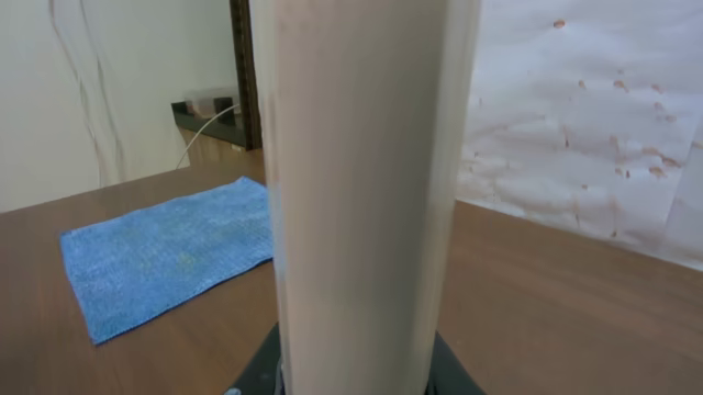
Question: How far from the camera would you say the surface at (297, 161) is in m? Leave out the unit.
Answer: 0.048

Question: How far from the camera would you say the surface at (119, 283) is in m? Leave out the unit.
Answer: 0.406

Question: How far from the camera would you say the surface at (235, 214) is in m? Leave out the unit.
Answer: 0.561

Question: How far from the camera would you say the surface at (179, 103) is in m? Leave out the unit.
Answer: 1.543

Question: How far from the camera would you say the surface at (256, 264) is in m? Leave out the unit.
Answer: 0.427

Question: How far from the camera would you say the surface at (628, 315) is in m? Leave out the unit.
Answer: 0.319

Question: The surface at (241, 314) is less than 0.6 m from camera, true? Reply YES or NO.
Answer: YES

